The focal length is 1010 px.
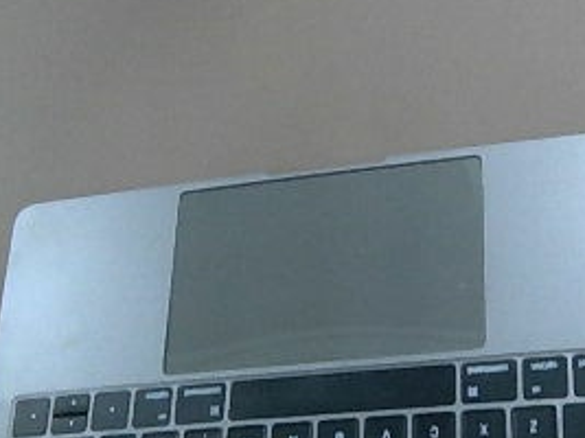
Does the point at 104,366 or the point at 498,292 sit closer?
the point at 498,292

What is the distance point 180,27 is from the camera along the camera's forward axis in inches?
20.41

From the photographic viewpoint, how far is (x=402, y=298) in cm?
40.3

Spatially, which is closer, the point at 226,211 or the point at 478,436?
the point at 478,436

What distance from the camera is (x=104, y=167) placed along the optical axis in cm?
49.8

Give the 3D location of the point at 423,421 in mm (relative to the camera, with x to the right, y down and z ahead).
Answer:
(49, 77, 377)

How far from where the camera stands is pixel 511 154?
1.355ft

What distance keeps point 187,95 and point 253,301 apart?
0.12m

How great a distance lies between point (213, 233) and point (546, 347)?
157 millimetres

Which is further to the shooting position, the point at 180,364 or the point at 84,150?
the point at 84,150

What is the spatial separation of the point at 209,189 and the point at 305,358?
0.10 metres

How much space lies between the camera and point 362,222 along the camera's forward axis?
42.5cm

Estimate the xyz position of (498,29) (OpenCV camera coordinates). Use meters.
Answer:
(0.091, -0.084, 0.451)

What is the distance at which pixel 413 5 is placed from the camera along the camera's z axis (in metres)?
0.47

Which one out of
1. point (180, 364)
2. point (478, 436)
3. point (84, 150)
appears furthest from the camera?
point (84, 150)

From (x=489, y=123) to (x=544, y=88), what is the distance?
28 millimetres

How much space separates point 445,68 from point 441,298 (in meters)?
0.11

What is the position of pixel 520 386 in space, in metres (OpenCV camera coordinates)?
(0.085, 0.063, 0.370)

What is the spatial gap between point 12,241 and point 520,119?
0.784ft

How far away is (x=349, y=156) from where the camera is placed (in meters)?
0.45

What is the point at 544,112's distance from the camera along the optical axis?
0.42 metres

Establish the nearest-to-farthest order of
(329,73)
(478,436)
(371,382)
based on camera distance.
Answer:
1. (478,436)
2. (371,382)
3. (329,73)

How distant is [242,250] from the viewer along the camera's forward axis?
441 millimetres
